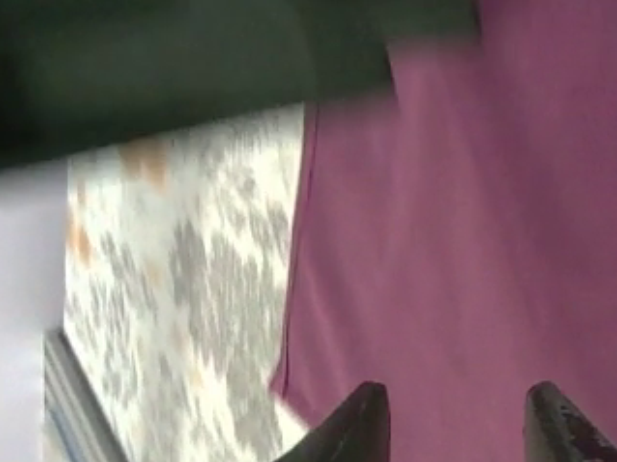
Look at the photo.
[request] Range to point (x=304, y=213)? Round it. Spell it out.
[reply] thirteen inches
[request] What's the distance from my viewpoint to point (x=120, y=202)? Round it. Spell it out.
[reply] twenty-two inches
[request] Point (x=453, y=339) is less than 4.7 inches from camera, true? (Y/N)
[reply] N
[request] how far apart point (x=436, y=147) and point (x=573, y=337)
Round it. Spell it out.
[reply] three inches
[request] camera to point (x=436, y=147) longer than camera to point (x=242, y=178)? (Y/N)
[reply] N
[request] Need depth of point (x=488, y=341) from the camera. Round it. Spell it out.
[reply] ten inches
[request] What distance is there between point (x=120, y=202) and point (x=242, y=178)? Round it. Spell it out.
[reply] seven inches
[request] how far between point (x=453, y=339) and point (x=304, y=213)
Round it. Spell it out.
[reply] four inches
